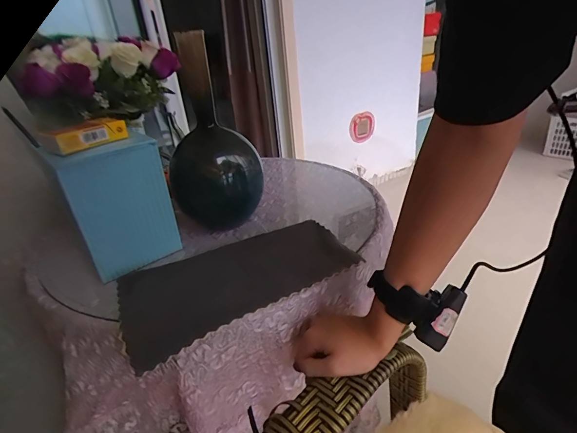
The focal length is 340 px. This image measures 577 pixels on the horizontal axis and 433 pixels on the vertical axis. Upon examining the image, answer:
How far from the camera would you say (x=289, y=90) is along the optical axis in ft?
5.363

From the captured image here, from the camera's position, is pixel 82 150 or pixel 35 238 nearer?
pixel 82 150

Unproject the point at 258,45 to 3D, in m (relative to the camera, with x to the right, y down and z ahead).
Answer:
(-0.143, -0.817, 1.638)

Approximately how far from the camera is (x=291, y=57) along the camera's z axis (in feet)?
5.100

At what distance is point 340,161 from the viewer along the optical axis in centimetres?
196.9

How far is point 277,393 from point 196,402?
0.350 ft

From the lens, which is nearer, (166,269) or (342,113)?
(166,269)

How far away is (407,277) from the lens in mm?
339

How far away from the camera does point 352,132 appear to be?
194.3 cm

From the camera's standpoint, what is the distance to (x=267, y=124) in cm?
180.1

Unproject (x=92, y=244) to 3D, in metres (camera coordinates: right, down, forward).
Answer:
(-0.290, 0.042, 0.509)

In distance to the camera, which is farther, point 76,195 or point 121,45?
point 121,45

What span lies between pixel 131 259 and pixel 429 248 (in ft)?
1.458

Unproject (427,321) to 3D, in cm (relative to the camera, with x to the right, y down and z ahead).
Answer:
(14.6, 11.1, 36.2)

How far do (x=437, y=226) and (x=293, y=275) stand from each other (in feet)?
0.660

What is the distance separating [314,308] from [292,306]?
33 mm

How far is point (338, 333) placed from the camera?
0.382 metres

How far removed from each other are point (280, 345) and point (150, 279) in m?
0.192

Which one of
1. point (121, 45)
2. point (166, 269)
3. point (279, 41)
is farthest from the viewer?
point (279, 41)

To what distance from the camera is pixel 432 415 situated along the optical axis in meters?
0.492

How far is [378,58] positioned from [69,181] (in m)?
1.827

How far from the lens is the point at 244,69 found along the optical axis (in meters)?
1.766

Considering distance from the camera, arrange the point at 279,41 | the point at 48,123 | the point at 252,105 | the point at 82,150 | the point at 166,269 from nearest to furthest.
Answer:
the point at 82,150 < the point at 166,269 < the point at 48,123 < the point at 279,41 < the point at 252,105
